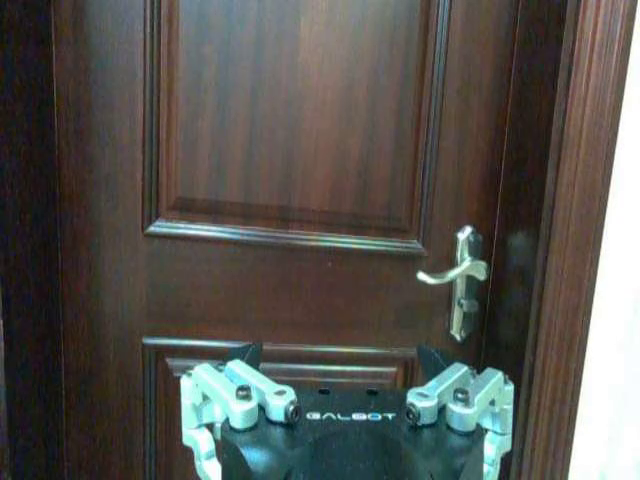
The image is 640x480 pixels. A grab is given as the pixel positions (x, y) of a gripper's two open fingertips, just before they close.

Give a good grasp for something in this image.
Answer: [[445, 247], [447, 291]]

